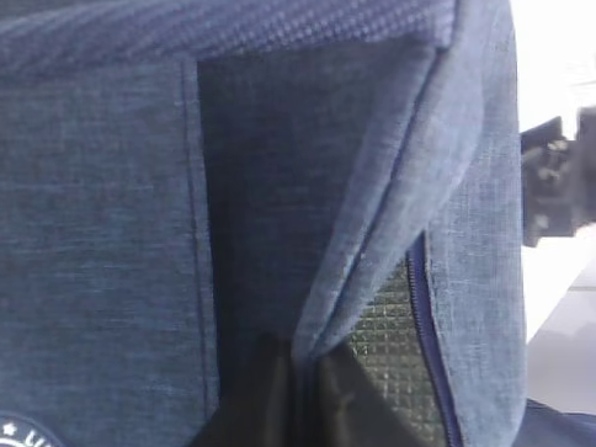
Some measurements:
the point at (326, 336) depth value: 11 cm
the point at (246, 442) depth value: 8 cm
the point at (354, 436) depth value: 8 cm
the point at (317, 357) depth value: 10 cm
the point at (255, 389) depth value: 10 cm
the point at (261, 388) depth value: 9 cm
